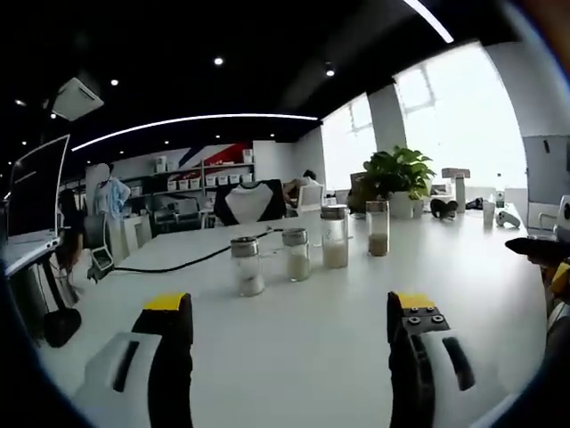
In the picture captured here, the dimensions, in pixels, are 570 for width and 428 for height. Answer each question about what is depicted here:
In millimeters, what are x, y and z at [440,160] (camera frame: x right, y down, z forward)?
(1874, -675, 1744)

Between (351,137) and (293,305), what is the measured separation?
362.7 cm

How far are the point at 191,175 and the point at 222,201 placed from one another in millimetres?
4104

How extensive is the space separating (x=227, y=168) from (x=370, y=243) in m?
4.881

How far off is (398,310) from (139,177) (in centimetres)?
570.6

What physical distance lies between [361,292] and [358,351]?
0.400 ft

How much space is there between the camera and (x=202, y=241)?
0.671 m

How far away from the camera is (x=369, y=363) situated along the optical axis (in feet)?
0.391

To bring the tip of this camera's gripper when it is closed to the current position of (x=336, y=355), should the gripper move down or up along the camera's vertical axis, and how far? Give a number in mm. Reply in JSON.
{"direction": "down", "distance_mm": 86}

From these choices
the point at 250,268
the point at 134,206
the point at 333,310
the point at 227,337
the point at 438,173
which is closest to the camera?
the point at 227,337

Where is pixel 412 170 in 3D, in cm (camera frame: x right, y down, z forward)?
(55.5, -19.6, 71.6)

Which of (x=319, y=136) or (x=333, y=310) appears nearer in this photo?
(x=333, y=310)

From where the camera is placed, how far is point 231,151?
486.3 centimetres

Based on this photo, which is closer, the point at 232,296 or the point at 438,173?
the point at 232,296

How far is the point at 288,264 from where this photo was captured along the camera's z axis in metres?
0.319

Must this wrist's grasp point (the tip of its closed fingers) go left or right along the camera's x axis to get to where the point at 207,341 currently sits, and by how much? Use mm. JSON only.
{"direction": "left", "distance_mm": 93}

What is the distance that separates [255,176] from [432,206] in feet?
15.093

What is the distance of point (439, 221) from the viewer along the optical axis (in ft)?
2.060

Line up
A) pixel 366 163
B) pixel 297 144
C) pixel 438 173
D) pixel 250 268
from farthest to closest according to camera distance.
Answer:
pixel 297 144, pixel 438 173, pixel 366 163, pixel 250 268

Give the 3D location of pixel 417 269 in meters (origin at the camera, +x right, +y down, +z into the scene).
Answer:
(0.234, 0.104, 0.282)

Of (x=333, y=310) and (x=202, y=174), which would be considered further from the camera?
(x=202, y=174)

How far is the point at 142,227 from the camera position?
2776mm

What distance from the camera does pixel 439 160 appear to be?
176.0 centimetres

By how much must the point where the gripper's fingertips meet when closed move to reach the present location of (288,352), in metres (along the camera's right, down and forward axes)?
(-0.001, 0.088, 0.025)

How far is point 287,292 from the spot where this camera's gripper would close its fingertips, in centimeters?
17.0

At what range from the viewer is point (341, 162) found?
370.0 centimetres

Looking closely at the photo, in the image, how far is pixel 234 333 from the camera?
0.594ft
